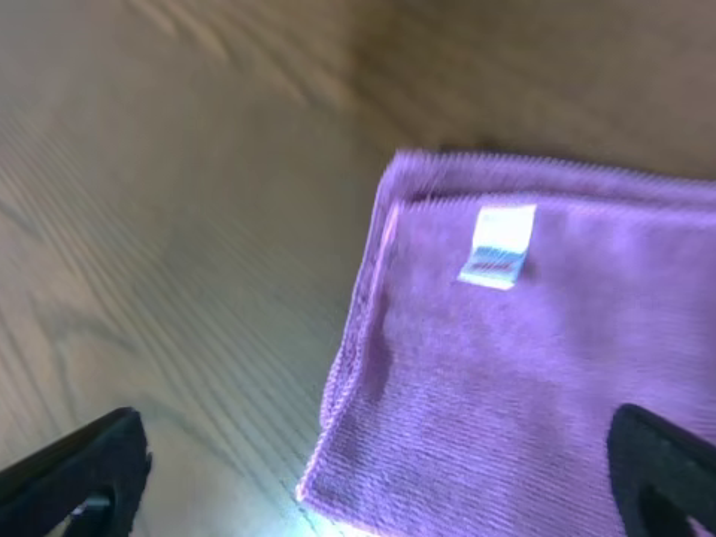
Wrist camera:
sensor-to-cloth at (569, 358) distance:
191 mm
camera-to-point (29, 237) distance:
371 mm
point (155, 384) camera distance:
289 mm
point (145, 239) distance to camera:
313 mm
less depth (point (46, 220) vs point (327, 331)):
Point (327, 331)
